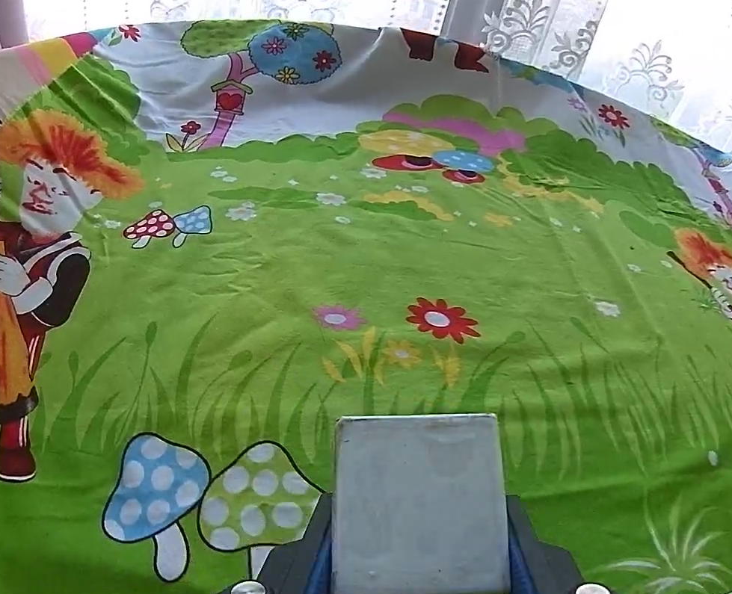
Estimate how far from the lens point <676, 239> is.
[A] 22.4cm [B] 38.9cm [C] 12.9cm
B
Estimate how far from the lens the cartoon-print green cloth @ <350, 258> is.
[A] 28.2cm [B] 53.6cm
A
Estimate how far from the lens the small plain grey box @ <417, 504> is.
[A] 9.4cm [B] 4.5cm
A
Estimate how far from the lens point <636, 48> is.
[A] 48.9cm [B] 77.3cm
A
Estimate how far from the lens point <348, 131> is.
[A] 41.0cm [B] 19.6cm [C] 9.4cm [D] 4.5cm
A
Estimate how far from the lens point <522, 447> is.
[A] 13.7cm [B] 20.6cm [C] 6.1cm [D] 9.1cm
B
